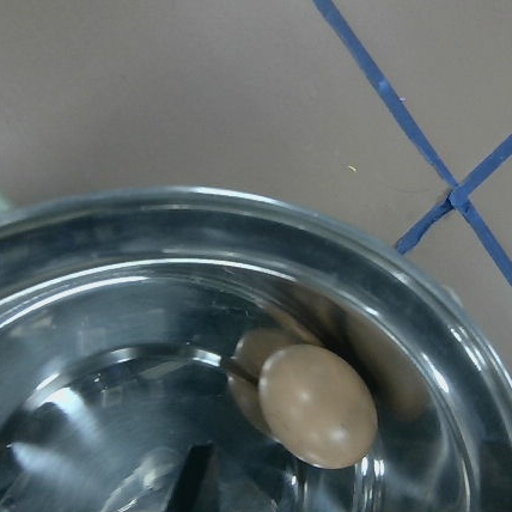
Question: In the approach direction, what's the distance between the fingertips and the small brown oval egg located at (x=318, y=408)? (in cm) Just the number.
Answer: 6

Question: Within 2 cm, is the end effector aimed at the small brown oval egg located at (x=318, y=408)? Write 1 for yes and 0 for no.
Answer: 1

